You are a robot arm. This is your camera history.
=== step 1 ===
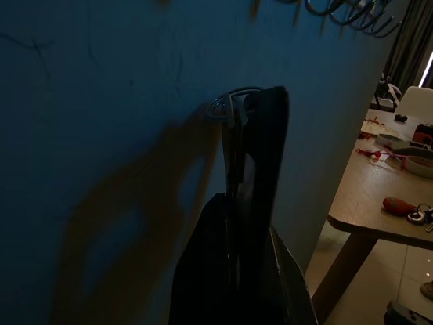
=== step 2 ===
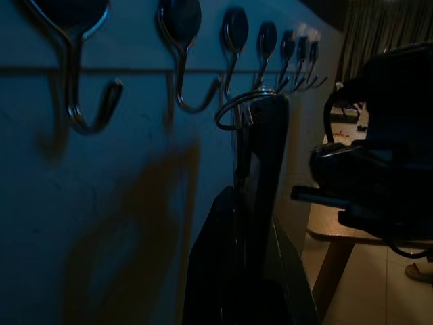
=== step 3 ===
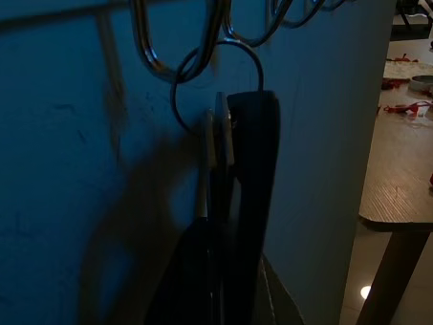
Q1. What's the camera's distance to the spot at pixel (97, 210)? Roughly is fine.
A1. 8 cm

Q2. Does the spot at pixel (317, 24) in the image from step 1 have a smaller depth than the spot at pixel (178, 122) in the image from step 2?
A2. No

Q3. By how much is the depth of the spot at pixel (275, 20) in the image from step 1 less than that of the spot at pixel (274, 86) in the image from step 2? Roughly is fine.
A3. 7 cm

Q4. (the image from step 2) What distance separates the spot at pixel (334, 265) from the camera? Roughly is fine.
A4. 62 cm

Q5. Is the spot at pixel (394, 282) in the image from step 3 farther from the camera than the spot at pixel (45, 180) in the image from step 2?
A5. Yes

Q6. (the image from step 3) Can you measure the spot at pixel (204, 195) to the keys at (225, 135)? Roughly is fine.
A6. 4 cm

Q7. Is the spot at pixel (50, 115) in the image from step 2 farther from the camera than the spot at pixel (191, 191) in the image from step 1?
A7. No

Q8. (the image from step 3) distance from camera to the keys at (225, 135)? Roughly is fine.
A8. 9 cm

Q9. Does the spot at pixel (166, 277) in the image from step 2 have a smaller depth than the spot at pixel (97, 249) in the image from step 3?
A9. No

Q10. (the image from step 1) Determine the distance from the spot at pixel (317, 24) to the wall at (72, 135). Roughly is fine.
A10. 15 cm

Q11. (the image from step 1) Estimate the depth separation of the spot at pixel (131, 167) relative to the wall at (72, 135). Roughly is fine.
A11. 2 cm

